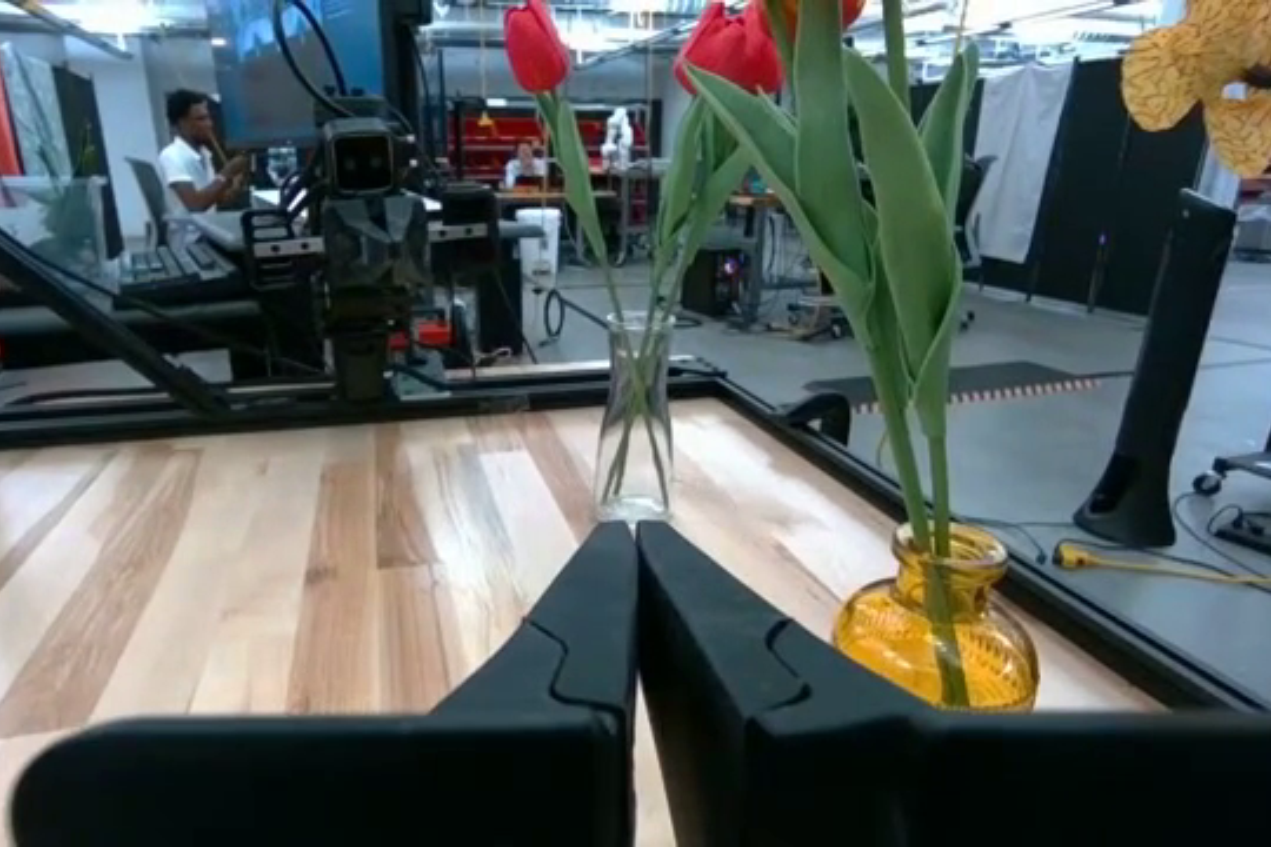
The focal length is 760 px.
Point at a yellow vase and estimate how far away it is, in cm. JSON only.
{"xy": [888, 634], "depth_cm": 24.7}
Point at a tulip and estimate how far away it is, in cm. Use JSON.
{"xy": [730, 48], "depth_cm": 39.8}
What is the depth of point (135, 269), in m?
1.07
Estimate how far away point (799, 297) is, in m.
5.33
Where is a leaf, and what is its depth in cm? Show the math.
Pixel: (919, 259)
Endpoints: (869, 65), (936, 332)
Apparent size = √((936 − 869)² + (332 − 65)²) = 275 px
Real size ≈ 7.4 cm
Distance from the camera = focal length × real size ÷ apparent size = 760 × 7.4 ÷ 275 = 20.5 cm
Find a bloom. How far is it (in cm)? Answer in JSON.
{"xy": [533, 38], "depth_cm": 43.8}
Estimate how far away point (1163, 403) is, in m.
2.26
